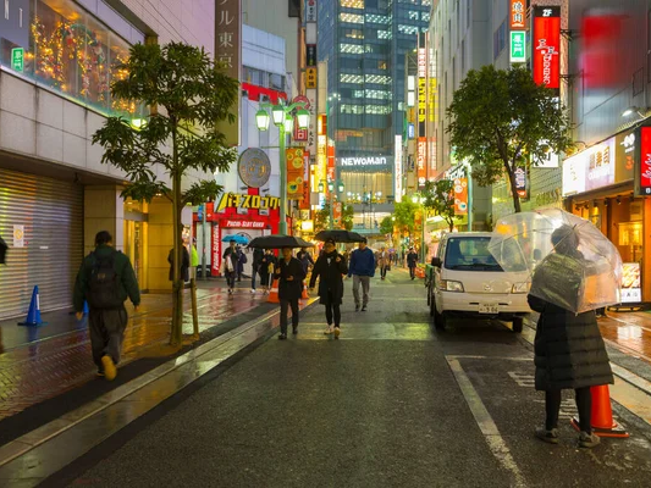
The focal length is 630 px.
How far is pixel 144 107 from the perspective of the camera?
18.5 metres

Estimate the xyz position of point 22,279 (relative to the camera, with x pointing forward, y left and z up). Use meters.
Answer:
(14.46, 6.82, -0.81)

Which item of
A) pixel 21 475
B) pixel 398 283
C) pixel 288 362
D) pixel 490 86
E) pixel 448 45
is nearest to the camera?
pixel 21 475

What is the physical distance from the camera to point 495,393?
7.17 metres

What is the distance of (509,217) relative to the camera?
624cm

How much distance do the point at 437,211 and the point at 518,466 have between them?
36.8 m

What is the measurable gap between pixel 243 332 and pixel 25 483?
25.8 ft

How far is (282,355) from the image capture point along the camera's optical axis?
982 centimetres

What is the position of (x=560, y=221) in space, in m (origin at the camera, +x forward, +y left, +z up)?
(5.40, -2.01, 0.19)

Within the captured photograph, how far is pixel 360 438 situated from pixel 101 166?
39.3 ft

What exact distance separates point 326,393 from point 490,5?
40.2 metres

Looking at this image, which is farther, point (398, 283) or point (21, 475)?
point (398, 283)

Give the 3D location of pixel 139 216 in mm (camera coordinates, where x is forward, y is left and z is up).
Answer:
(21155, 6140, 909)

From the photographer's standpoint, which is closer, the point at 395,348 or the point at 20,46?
the point at 395,348

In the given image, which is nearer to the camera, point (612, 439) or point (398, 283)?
point (612, 439)

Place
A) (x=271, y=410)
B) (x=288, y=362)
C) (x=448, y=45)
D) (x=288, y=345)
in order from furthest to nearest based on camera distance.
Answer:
(x=448, y=45), (x=288, y=345), (x=288, y=362), (x=271, y=410)

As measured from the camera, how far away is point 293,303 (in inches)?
457

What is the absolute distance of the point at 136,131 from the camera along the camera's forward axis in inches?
399

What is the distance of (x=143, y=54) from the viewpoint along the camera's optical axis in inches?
390

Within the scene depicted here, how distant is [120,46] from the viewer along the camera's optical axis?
16807mm

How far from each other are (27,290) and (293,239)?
243 inches

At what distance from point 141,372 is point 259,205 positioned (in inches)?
1067

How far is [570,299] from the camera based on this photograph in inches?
198
